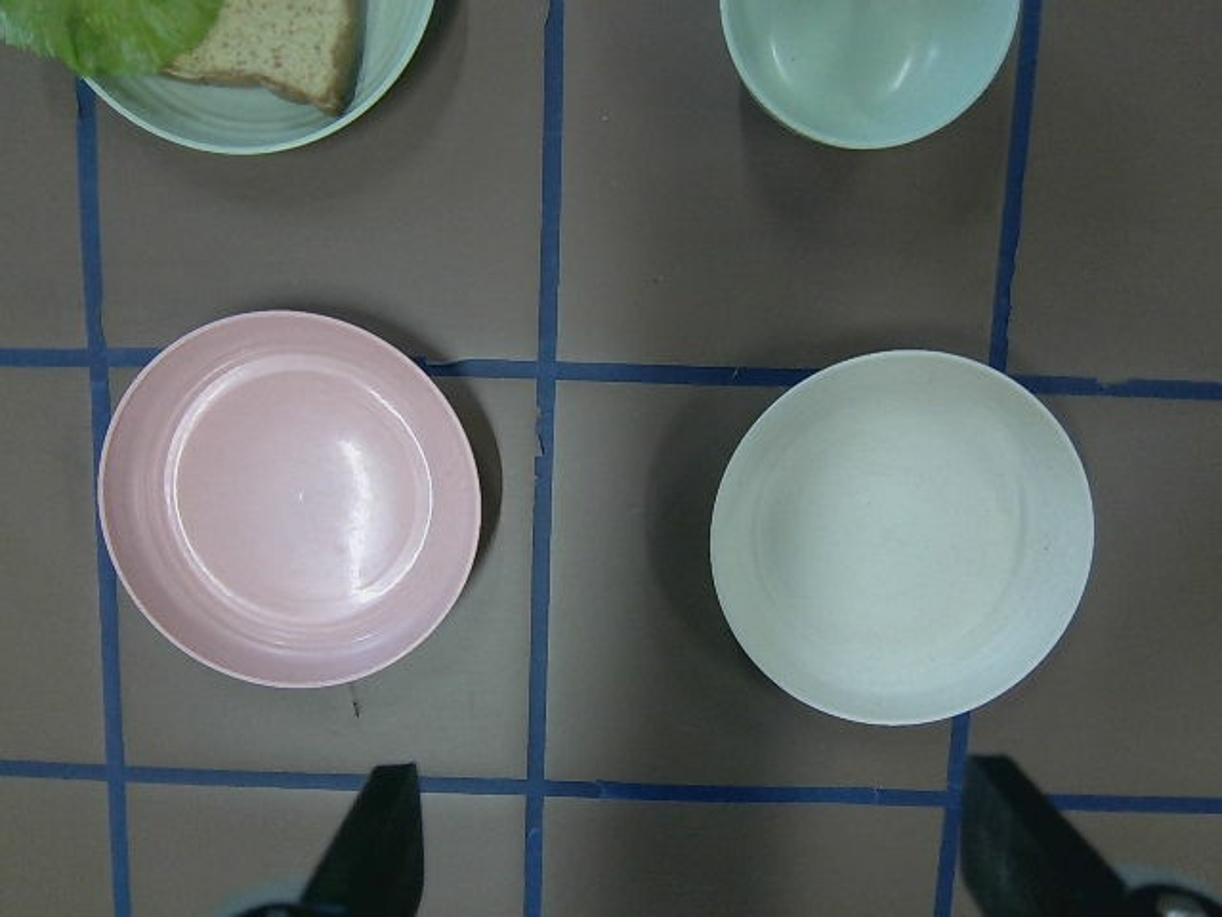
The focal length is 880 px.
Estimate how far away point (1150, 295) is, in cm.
47.3
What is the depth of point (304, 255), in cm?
47.4
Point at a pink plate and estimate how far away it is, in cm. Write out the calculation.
Position in the image: (291, 486)
Edges: (100, 499), (478, 499)
Size in the image = 478 − 100 = 378 px
True size ≈ 20.6 cm
Depth = focal length × true size / size in the image = 880 × 20.6 / 378 = 48.0 cm
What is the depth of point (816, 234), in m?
0.470
